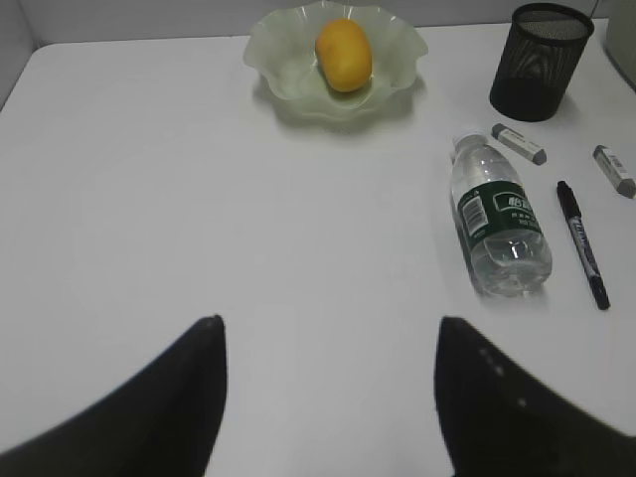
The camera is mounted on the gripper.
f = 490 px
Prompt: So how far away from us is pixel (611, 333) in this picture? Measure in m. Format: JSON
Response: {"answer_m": 0.385}

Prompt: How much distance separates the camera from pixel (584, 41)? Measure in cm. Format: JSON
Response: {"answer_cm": 49.5}

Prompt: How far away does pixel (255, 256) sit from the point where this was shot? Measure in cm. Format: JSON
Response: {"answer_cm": 43.1}

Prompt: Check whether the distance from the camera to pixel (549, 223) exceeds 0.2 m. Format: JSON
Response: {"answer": true}

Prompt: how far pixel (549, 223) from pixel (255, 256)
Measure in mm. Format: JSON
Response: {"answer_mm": 273}

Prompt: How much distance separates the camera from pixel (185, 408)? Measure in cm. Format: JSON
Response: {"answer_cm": 9.1}

